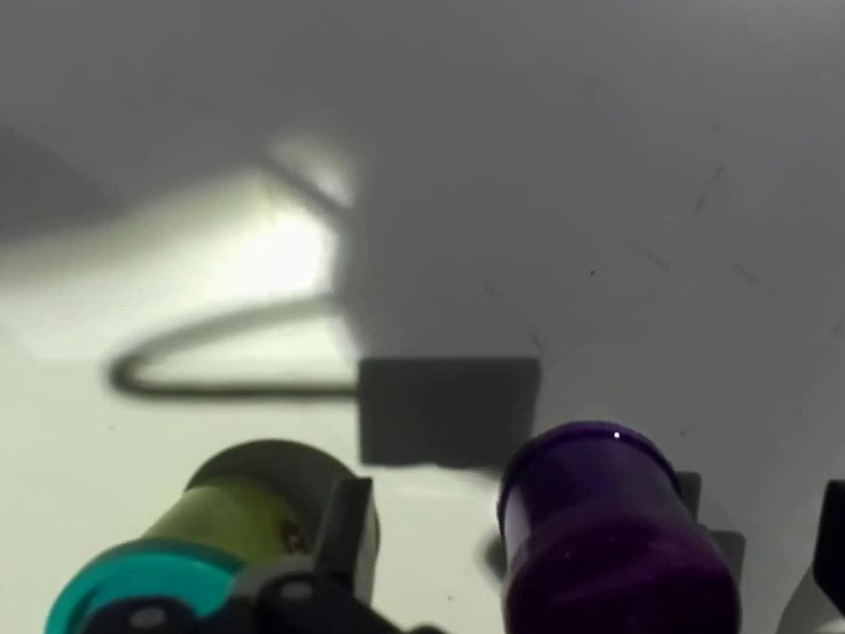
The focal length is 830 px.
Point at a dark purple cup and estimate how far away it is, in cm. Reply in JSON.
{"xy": [609, 549], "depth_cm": 15.4}
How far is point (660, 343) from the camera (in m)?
0.197
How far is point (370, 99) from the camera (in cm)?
18.3
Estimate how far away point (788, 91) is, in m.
0.179
